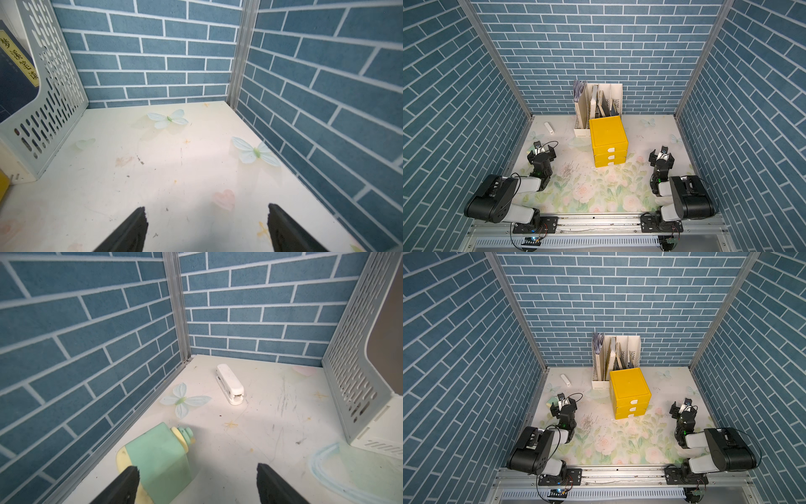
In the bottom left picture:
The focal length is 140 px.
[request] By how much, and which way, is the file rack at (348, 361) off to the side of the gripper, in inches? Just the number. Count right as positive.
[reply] 10.8
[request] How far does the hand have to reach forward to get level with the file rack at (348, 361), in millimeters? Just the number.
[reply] 184
